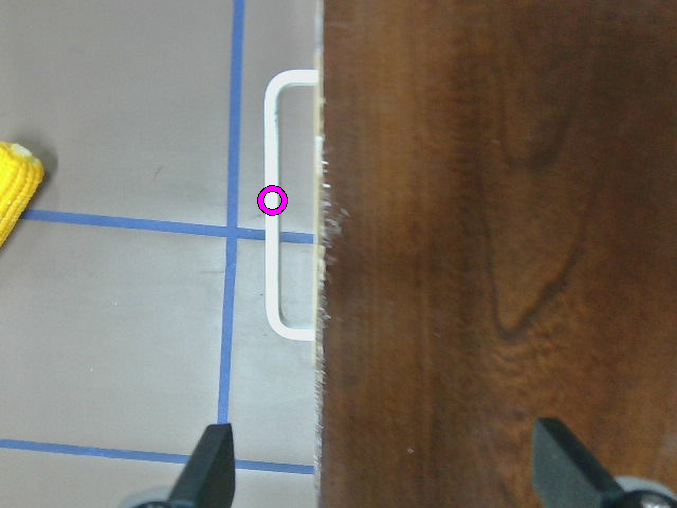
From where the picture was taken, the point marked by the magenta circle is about 45.8 centimetres away.
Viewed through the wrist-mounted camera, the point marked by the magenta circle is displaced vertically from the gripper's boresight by 7.5 centimetres up.
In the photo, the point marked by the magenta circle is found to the left of the gripper.
